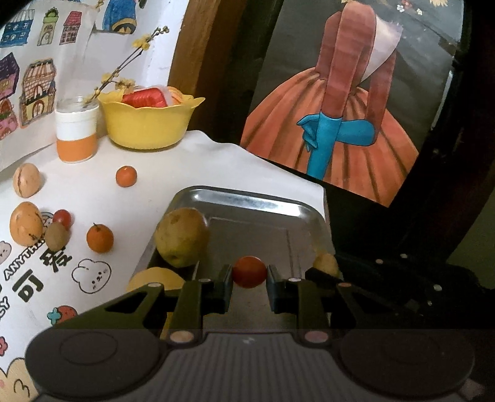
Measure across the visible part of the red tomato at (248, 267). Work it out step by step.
Actual size ≈ 2.0 cm
Endpoints: (246, 256), (252, 288)
Size in the image = √((252 - 246)² + (288 - 256)²) = 33 px
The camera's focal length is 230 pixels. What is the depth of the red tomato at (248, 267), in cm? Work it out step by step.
Distance = focal length · actual size / size in the image = 230 · 2.0 / 33 = 13.9 cm
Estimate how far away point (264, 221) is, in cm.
30.4
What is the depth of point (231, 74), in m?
0.617
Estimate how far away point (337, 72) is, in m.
0.552
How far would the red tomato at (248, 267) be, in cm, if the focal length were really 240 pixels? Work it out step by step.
Distance = focal length · actual size / size in the image = 240 · 2.0 / 33 = 14.5 cm
